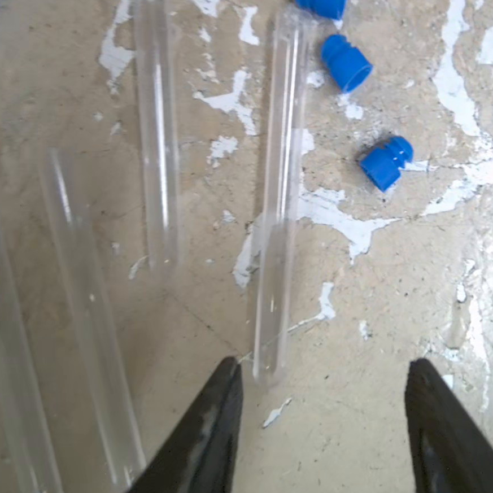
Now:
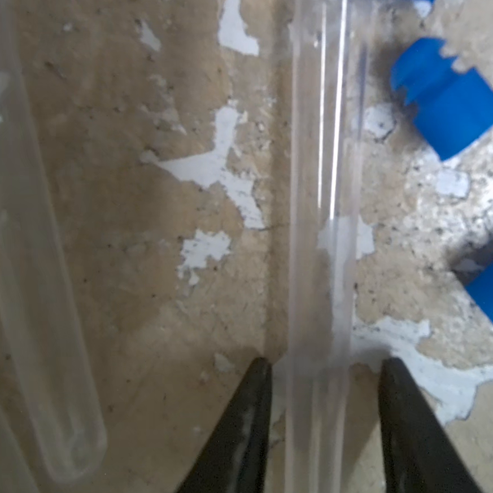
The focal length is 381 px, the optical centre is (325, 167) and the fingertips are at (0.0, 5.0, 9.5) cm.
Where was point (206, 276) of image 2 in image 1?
[222, 162]
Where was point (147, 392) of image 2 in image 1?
[182, 235]
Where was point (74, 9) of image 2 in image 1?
[169, 20]
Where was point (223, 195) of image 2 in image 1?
[235, 116]
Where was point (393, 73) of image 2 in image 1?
[320, 52]
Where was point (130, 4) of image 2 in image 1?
[197, 19]
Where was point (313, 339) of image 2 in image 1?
[279, 200]
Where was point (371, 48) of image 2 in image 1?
[312, 43]
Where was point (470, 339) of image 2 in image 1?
[367, 201]
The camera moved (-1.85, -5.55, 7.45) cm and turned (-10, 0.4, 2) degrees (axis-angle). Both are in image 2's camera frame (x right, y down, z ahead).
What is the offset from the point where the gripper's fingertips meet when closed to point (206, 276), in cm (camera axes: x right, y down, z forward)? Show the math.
In image 1: (222, 162)
Lens distortion: small
Without the rotation = (222, 162) rotated by (10, -0.4, -2) degrees = (216, 98)
Parallax in y = 98 - 276 = -178 px
Pixels from centre = 98 - 167 = -69 px
Depth = (focal length · move down - pixels from centre · move ahead) / parallax = (381 · (-5.55) - (-69) · 7.45) / (-178) = (-2114.55 - (-514.05)) / (-178) = -1600.5 / (-178) = 9.0 cm
Right of the camera ≈ -2.8 cm
Down from the camera ≈ 2.4 cm
From the fingertips = (right, down, depth) - fingertips = (-2.8, 2.4, 9.0) - (0.0, 5.0, 9.5) = (-2.8, -2.6, -0.5) cm
Between the fingers? no
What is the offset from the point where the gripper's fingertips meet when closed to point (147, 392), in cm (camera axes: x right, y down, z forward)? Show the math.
In image 1: (182, 235)
Lens distortion: small
Without the rotation = (182, 235) rotated by (10, -0.4, -2) degrees = (183, 173)
Parallax in y = 173 - 392 = -219 px
Pixels from centre = 173 - 167 = 6 px
Depth = (focal length · move down - pixels from centre · move ahead) / parallax = (381 · (-5.55) - 6 · 7.45) / (-219) = (-2114.55 - 44.7) / (-219) = -2159.25 / (-219) = 9.9 cm
Right of the camera ≈ -4.6 cm
Down from the camera ≈ 5.5 cm
From the fingertips = (right, down, depth) - fingertips = (-4.6, 5.5, 9.9) - (0.0, 5.0, 9.5) = (-4.6, 0.5, 0.4) cm
Between the fingers? maybe
